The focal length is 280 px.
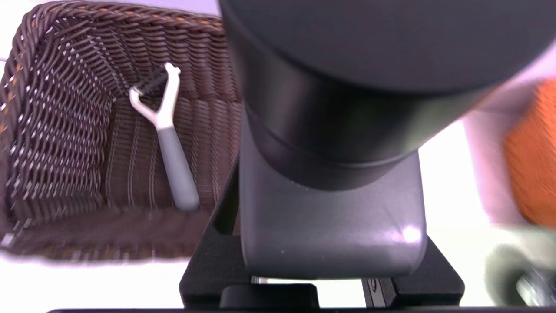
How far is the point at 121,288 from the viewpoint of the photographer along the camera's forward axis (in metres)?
0.265

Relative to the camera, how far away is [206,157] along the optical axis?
0.305 metres

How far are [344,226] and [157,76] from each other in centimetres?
28.0

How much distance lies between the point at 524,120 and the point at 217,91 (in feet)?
1.256

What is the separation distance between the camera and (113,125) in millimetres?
297

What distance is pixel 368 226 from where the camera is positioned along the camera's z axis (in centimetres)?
6.4

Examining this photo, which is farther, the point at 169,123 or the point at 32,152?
the point at 169,123

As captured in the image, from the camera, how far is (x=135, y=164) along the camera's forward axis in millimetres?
289

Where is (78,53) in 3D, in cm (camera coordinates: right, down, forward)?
(-17.7, -9.1, 25.0)

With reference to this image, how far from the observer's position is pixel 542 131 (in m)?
0.322

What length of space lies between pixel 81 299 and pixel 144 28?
254mm

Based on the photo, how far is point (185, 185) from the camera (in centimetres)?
27.0

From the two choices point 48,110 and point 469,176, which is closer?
point 48,110

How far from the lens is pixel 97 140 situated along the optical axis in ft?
0.913

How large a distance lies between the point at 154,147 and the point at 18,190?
0.119 meters

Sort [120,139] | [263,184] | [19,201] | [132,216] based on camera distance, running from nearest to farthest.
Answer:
[263,184] → [19,201] → [132,216] → [120,139]

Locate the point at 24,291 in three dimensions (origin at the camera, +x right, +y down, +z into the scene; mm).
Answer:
(-230, 126, 255)
